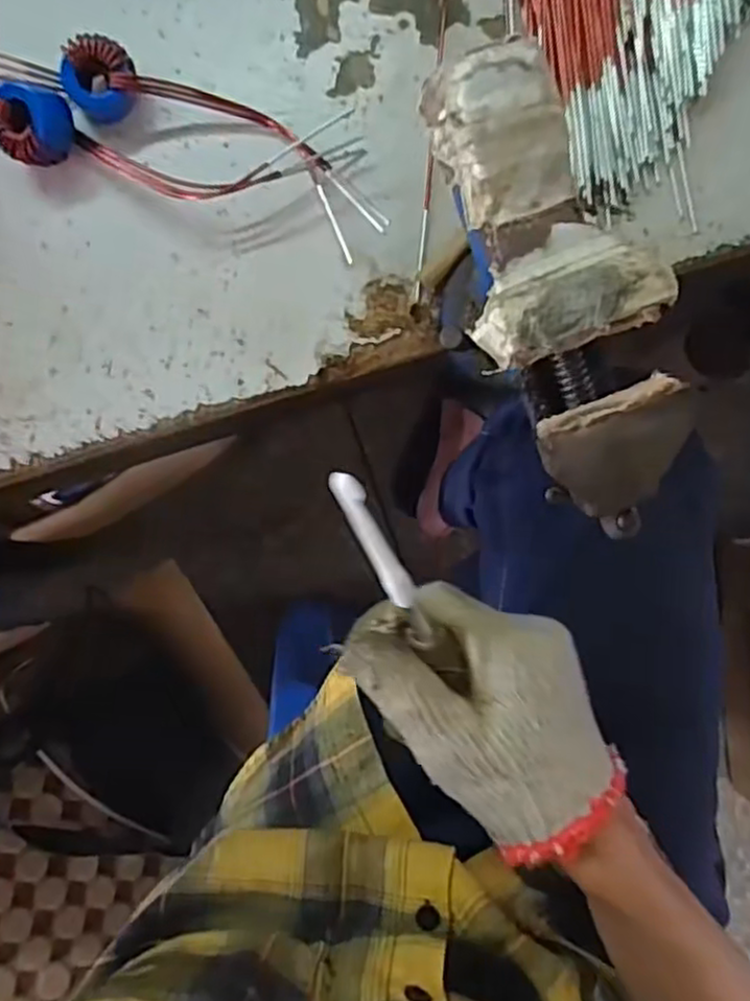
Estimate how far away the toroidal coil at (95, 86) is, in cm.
30.0
